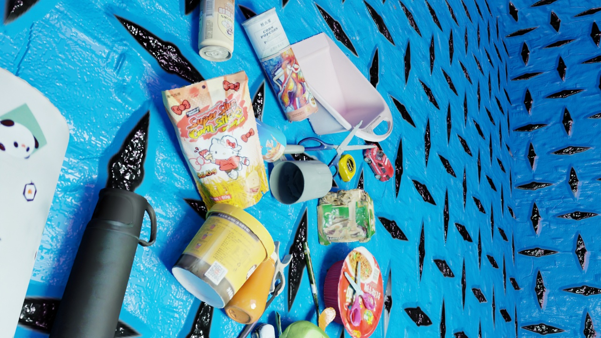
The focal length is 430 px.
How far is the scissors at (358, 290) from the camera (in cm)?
90.0
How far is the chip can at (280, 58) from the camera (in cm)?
84.8
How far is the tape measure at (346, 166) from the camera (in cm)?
102.9
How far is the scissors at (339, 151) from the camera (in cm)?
91.6
